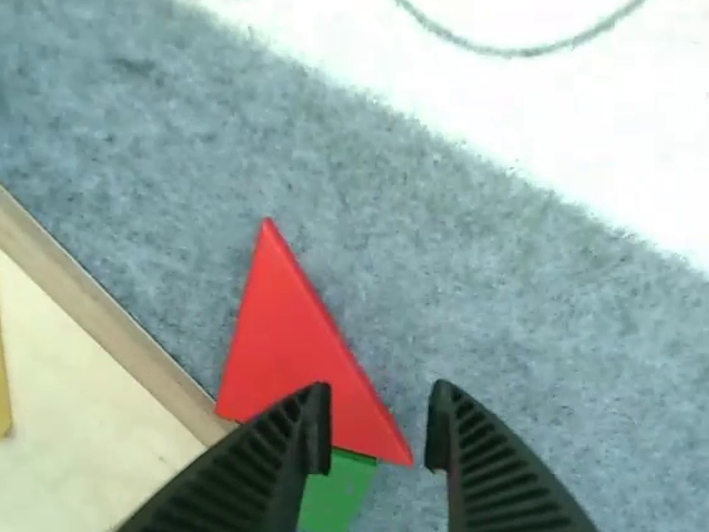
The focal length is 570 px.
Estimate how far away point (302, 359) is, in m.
0.175
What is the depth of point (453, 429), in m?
0.110
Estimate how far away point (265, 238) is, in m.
0.162
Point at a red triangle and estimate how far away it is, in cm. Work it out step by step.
Location: (291, 343)
Edges: (219, 414), (343, 339)
Span in pixels = √((343 - 219)² + (414 - 339)²) = 145 px
True span ≈ 4.8 cm
Distance from the camera = focal length × true span / span in pixels = 570 × 4.8 / 145 = 18.9 cm
